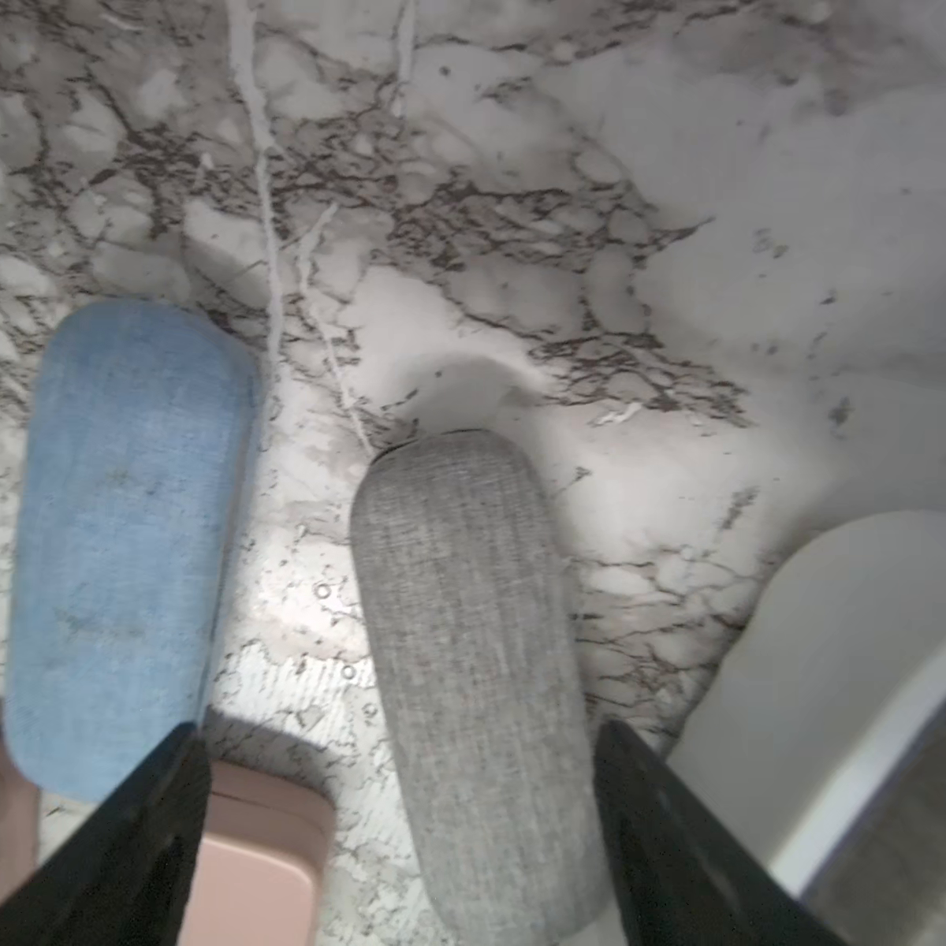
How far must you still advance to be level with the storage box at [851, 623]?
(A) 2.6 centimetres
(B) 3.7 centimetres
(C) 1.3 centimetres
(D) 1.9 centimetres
B
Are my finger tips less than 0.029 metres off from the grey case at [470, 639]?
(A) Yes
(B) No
B
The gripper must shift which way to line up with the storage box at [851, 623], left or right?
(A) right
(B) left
A
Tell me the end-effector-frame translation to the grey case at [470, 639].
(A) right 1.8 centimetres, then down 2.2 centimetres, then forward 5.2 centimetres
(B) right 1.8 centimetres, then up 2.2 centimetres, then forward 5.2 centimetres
A
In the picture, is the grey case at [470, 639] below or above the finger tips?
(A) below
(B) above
B
